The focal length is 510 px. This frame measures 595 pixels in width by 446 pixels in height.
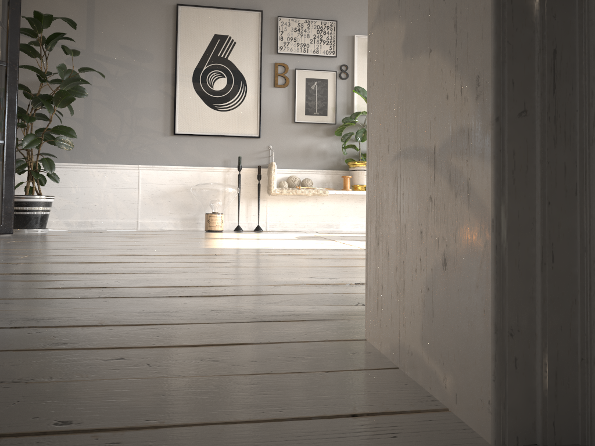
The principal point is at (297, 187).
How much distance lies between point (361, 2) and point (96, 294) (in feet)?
14.9

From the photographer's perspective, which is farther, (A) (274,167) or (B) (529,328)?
(A) (274,167)

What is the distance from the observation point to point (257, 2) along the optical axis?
498cm

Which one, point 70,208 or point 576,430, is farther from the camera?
point 70,208

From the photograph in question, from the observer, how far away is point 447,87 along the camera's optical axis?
0.61 m

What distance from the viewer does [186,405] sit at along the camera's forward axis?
1.95ft

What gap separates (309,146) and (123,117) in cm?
176

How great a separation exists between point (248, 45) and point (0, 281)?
3.81m

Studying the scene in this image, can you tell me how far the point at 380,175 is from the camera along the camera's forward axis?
848 mm

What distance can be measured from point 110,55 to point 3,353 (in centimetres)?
439

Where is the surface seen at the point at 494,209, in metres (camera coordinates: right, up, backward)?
(0.20, -0.02, -0.51)

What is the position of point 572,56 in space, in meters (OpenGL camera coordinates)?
(0.28, 0.13, -0.52)

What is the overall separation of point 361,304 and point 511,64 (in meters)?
0.82

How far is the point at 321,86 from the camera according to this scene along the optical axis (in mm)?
5031

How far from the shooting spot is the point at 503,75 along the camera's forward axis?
0.52 metres

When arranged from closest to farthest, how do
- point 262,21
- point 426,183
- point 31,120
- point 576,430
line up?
point 576,430
point 426,183
point 31,120
point 262,21

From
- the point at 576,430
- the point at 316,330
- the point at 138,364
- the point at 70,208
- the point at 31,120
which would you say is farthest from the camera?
the point at 70,208

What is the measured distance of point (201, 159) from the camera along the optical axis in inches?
190

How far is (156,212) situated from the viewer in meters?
4.75

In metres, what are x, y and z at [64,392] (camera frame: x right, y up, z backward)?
(-0.28, -0.25, -0.63)

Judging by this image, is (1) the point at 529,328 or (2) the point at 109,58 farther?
(2) the point at 109,58

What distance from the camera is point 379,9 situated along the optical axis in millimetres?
872

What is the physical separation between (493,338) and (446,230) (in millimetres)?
142
